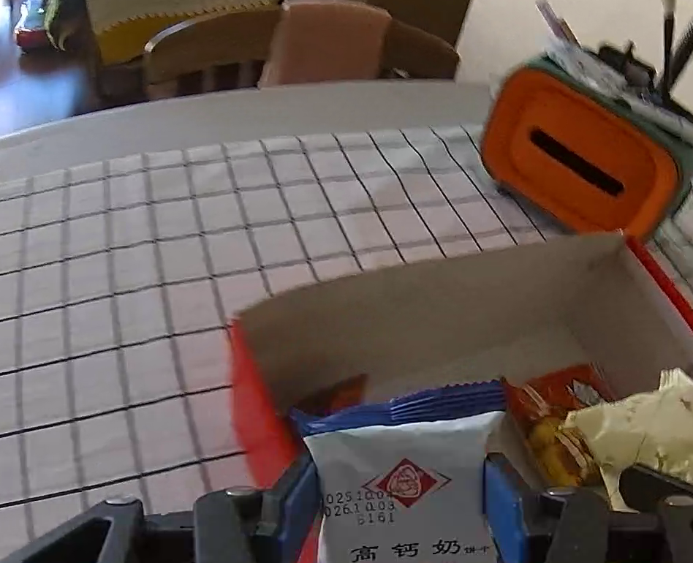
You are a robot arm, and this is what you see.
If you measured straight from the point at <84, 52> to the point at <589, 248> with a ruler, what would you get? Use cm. approximately 197.6 centimetres
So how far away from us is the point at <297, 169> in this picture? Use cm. approximately 51.2 centimetres
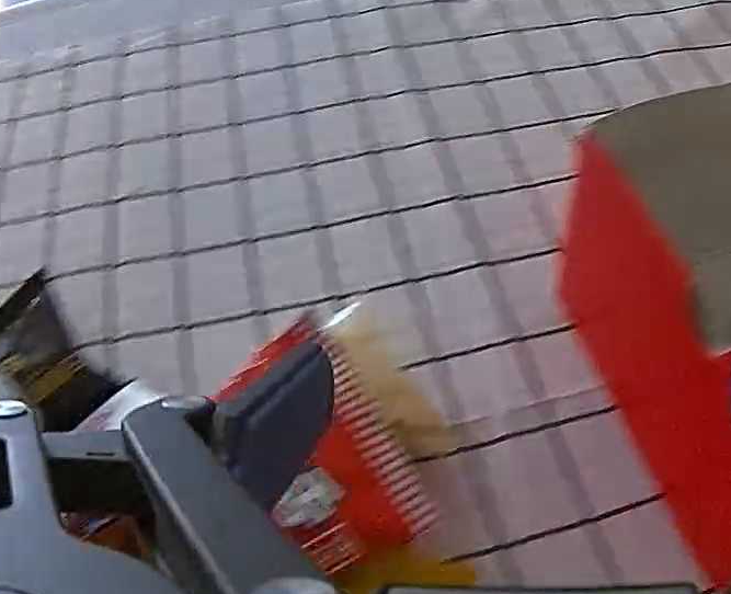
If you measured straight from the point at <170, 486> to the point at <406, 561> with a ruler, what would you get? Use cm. approximately 23.2 centimetres
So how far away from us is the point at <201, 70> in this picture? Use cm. approximately 52.9 centimetres
